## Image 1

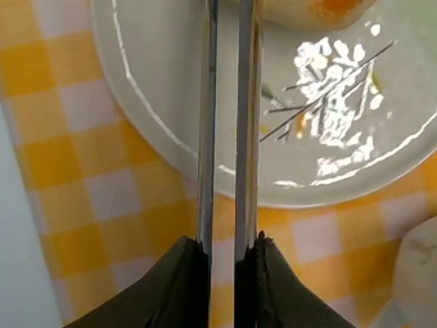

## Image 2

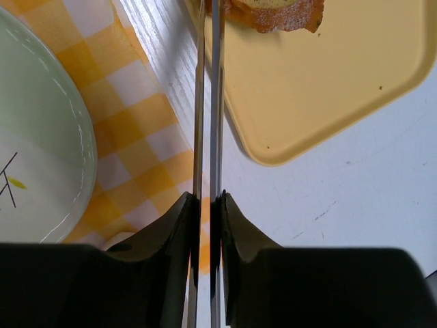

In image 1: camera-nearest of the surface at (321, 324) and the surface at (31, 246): The surface at (321, 324).
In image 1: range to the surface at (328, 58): 26cm.
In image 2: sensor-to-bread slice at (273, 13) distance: 17cm.
